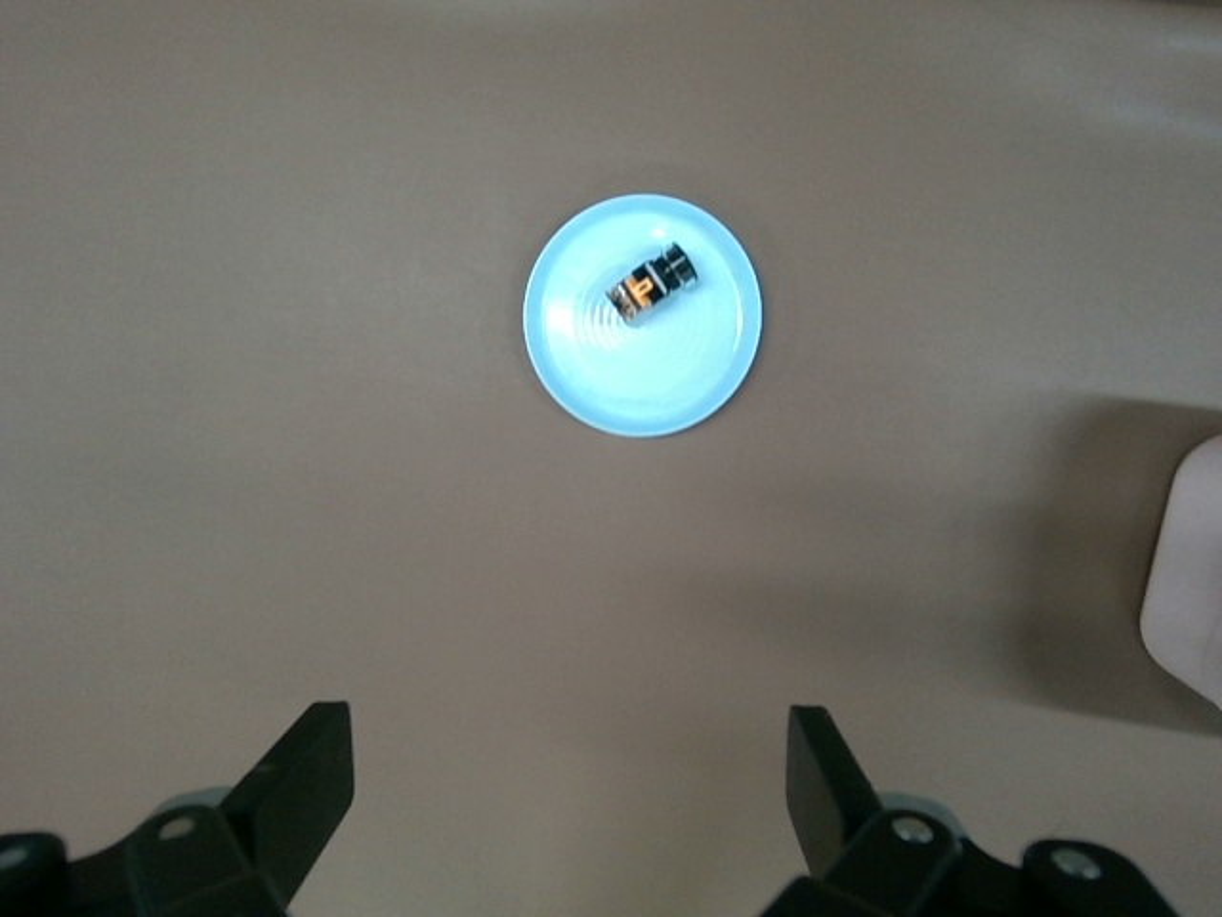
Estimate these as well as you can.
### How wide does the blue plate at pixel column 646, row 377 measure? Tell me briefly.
In reality, the blue plate at pixel column 646, row 377 is 18.6 cm wide.

